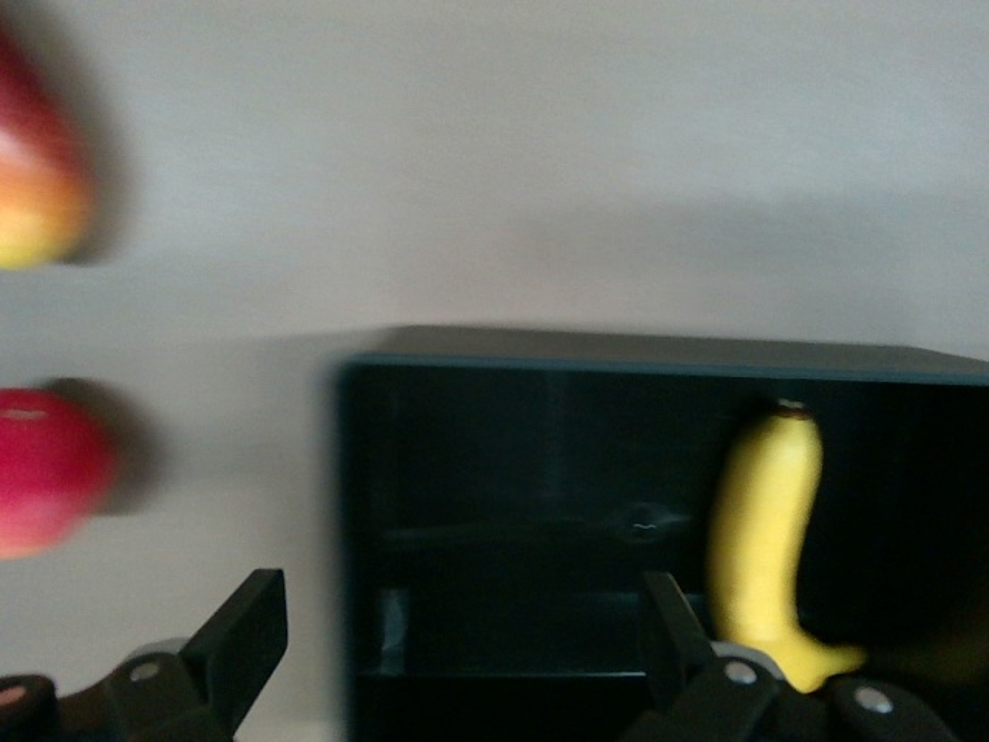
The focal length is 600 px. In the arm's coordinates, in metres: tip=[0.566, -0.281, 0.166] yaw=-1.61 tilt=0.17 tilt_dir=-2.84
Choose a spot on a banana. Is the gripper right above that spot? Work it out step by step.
Banana: at (765, 534)
Where the gripper would land: (462, 417)
Offset right in the picture ≈ 0.157 m
Offset up in the picture ≈ -0.058 m
Picture right, in the arm's axes = (cos(yaw), sin(yaw)) = (cos(-1.61), sin(-1.61)) = (-0.039, -0.999)
Picture up, in the arm's axes = (-sin(yaw), cos(yaw)) = (0.999, -0.039)
Move = offset right × picture right + offset up × picture up = 0.157 × (-0.039, -0.999) + (-0.058) × (0.999, -0.039) = (-0.064, -0.155) m
New position = tip + move = (0.566, -0.281) + (-0.064, -0.155) = (0.502, -0.436) m
Distance to move = √((-0.064)² + (-0.155)²) = 0.168 m
Lined up (within 0.02 m)? 0.168 ≥ 0.02, so no
